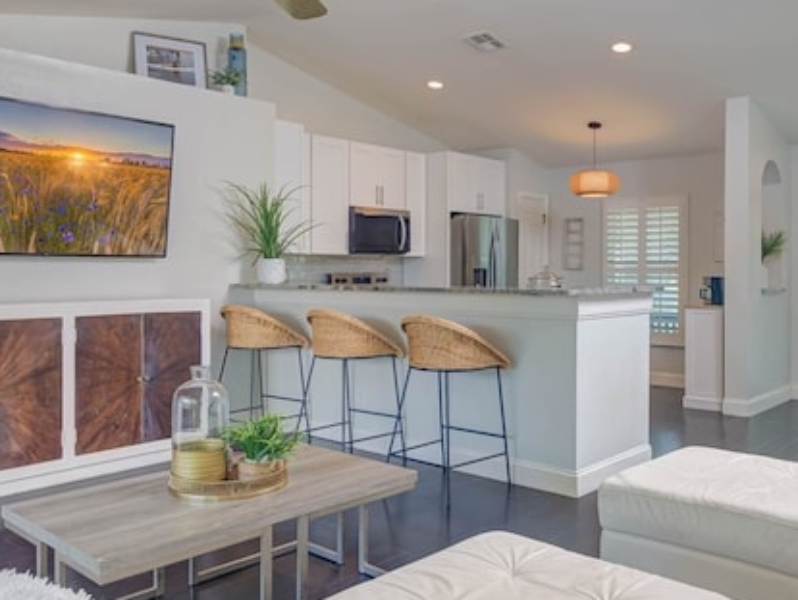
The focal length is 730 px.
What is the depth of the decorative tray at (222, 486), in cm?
226.4
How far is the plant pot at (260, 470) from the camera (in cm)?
234.0
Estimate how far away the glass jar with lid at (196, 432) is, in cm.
236.9
